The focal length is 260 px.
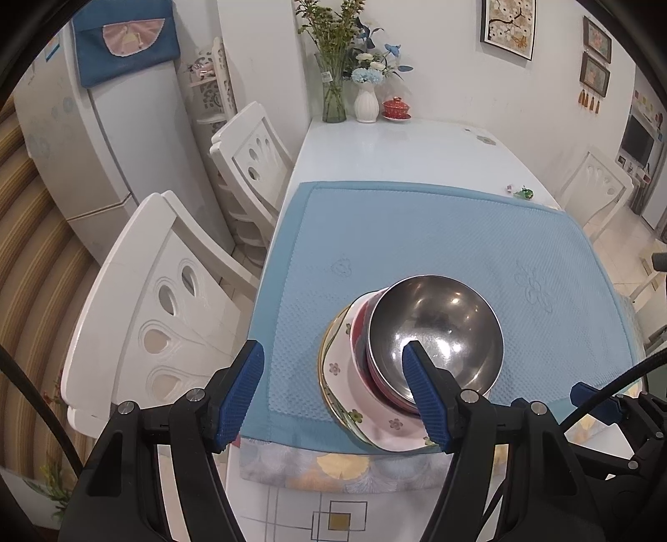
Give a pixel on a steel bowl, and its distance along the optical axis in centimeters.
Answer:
(434, 334), 20.3 centimeters

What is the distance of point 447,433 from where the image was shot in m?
0.063

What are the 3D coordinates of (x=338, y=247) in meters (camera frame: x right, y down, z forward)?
(0.012, -0.049, 0.409)

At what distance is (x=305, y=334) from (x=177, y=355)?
183mm

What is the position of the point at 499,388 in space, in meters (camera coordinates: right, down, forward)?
(0.213, 0.140, 0.251)

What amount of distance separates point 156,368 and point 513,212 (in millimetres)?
713

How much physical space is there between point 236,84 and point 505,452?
1.096m

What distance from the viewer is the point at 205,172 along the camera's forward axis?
1.060 meters

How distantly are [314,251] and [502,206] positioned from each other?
435mm

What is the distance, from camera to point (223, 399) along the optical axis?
74 millimetres

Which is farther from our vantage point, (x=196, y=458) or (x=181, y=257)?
(x=181, y=257)

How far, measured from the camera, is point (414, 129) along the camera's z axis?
30.57 inches

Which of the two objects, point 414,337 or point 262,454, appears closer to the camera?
point 414,337

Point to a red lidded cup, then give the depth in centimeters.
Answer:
(396, 107), 76.8 centimeters

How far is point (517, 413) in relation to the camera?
0.211 feet

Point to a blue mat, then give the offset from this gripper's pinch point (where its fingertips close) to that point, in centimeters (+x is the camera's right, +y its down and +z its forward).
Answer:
[417,234], offset (14.9, -11.1, 29.0)

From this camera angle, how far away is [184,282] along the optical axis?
368 mm

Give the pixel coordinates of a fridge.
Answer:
(104, 146)

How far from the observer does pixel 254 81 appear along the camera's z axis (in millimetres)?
633

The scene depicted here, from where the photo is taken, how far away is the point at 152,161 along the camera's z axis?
68.8cm

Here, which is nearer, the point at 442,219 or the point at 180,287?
the point at 180,287
